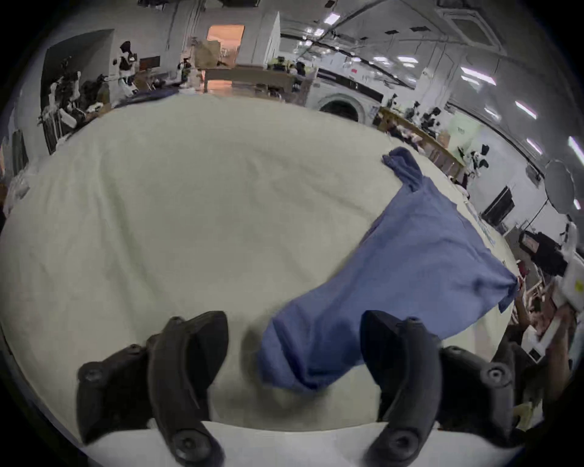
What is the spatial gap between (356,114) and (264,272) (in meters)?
1.52

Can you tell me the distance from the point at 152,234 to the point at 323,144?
36.6 cm

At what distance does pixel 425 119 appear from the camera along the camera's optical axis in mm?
2671

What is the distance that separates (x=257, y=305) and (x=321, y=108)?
1.44 m

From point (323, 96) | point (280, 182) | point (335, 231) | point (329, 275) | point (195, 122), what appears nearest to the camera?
point (329, 275)

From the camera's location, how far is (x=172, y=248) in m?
0.12

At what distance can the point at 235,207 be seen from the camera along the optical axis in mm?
167

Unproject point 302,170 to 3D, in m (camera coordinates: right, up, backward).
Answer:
(0.015, 0.095, -0.248)

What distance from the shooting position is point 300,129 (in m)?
0.40

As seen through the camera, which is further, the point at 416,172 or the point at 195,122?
the point at 416,172

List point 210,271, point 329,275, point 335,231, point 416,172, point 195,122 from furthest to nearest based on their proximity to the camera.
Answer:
point 416,172 > point 195,122 > point 335,231 > point 329,275 > point 210,271

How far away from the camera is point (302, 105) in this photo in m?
1.11

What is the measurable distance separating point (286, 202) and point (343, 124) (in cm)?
65.3

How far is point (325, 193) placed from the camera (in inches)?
8.80

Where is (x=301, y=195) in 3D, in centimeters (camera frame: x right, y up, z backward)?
(1.1, 4.7, -20.7)

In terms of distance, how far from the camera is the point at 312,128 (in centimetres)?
42.9

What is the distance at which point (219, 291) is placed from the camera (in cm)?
11.2

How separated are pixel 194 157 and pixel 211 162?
0.100ft

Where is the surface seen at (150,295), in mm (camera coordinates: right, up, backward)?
(-102, -44, -92)

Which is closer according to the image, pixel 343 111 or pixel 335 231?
pixel 335 231

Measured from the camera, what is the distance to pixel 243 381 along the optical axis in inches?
3.09

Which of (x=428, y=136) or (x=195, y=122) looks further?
(x=428, y=136)

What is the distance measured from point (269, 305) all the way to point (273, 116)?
1.642ft
